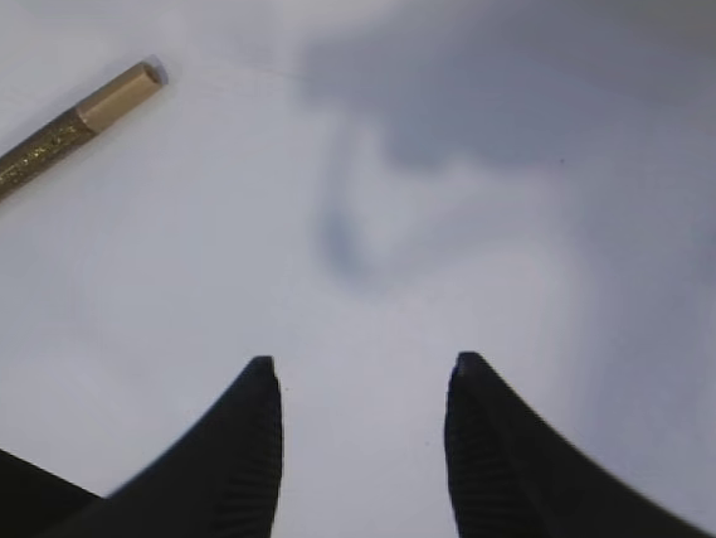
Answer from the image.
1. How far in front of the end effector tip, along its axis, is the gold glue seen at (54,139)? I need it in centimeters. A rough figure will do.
approx. 14 cm
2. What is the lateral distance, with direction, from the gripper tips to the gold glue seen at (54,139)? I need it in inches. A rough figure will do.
5 in to the left
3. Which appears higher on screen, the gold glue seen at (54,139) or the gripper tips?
the gold glue seen at (54,139)
